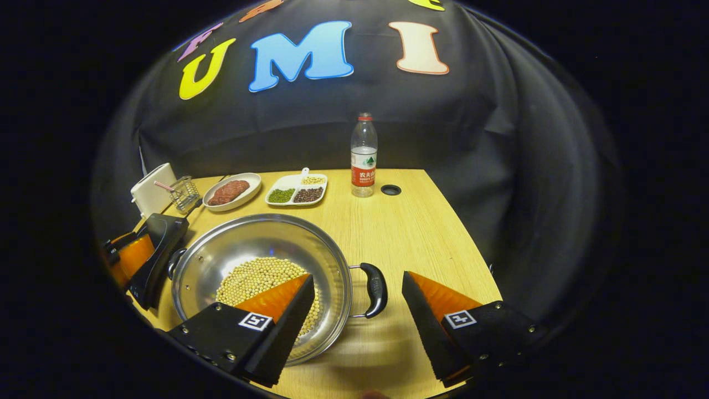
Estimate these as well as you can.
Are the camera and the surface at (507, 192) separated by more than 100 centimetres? no
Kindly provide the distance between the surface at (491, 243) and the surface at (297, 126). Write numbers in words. ninety centimetres
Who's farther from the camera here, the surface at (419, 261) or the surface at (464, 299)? the surface at (419, 261)
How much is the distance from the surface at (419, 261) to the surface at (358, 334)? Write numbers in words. sixteen centimetres
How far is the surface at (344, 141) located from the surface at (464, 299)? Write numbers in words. fifty-four centimetres
